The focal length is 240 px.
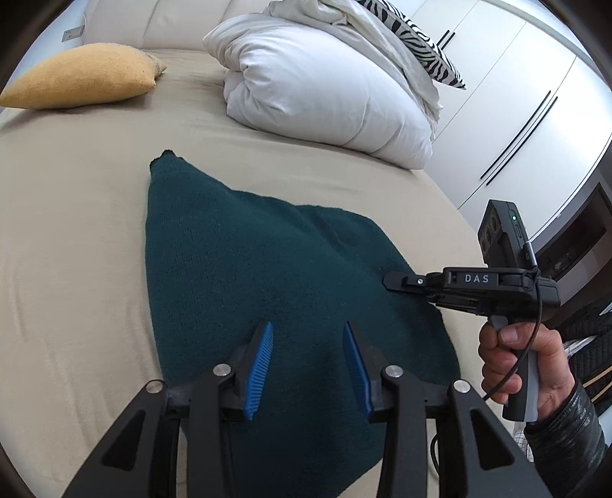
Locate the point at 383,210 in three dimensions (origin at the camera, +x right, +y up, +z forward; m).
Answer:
(0.140, 0.098, 0.399)

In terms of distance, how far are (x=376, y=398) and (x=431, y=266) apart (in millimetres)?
359

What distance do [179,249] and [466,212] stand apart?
1730 millimetres

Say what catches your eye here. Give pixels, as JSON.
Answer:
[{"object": "beige bed sheet", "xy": [77, 238]}]

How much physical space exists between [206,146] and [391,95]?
38.1 cm

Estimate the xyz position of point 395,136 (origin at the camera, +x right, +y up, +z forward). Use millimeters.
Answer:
(206, 296, 459)

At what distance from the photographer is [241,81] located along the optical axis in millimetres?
381

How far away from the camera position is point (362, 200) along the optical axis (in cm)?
38.1

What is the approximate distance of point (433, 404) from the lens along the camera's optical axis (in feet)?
0.197

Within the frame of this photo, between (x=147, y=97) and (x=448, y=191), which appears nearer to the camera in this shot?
(x=147, y=97)

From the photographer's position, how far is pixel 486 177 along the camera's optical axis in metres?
1.164

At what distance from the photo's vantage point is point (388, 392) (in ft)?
0.228

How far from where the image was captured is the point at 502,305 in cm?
16.0

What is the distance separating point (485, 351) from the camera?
6.94 inches

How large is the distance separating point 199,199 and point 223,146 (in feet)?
0.628

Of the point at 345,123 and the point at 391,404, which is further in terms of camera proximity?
the point at 345,123

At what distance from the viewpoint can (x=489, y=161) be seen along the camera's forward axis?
1.119 meters

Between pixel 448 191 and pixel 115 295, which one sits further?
pixel 448 191
